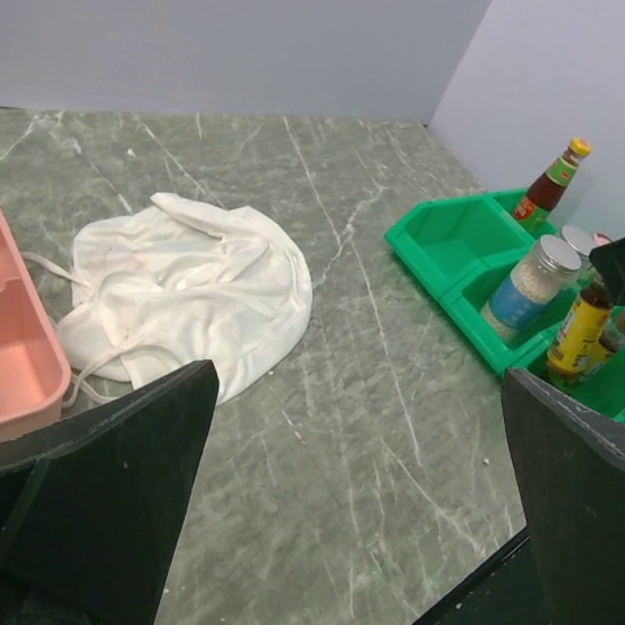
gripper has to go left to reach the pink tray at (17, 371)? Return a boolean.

true

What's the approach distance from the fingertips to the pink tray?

13.9 cm

